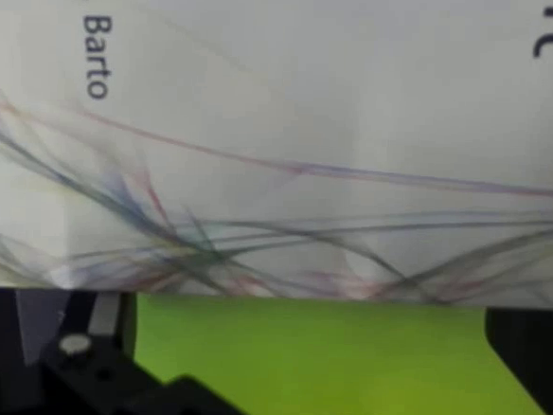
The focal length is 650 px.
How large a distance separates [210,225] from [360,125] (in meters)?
0.04

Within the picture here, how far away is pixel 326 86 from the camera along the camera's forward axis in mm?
154

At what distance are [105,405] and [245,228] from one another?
0.06 m

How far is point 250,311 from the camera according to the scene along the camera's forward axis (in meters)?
0.17

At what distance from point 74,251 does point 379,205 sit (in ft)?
0.26

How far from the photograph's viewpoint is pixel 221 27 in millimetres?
147

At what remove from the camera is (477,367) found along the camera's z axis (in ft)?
0.62

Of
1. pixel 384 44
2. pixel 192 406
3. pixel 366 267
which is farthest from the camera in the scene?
pixel 366 267

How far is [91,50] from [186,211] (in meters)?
0.05

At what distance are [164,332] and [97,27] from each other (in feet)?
0.27

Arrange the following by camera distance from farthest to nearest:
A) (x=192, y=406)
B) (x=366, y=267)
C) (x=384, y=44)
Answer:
1. (x=366, y=267)
2. (x=384, y=44)
3. (x=192, y=406)

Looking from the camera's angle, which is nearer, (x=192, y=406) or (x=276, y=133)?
(x=192, y=406)

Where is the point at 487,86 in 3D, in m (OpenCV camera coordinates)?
(0.047, -0.028, 0.156)

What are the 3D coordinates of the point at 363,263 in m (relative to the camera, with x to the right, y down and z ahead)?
(0.022, 0.014, 0.173)

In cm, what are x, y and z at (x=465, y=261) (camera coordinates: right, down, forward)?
(4.7, 1.4, 17.4)

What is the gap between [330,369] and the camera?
18.3cm

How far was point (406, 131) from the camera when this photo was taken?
159mm

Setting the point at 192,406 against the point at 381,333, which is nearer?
the point at 192,406

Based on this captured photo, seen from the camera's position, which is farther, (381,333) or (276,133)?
(381,333)

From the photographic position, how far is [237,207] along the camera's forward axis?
0.544 ft

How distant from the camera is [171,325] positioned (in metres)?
0.17

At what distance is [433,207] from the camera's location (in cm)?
16.7

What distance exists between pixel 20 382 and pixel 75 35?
8.4 centimetres
